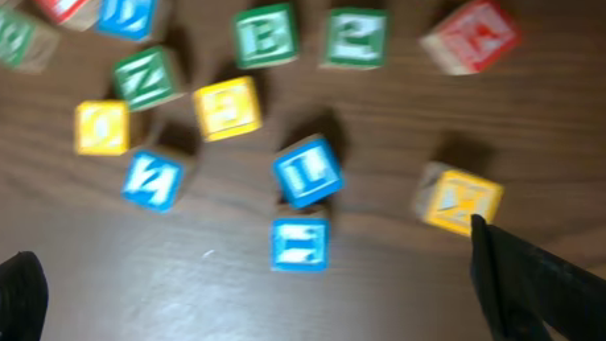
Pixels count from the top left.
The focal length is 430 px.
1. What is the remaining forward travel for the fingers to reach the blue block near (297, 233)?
4.7 inches.
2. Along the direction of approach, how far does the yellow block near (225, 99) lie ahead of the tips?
5.9 inches.
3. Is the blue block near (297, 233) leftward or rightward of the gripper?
Right.
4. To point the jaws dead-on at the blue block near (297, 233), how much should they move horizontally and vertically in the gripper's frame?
Right 1.2 inches; down 3.4 inches.
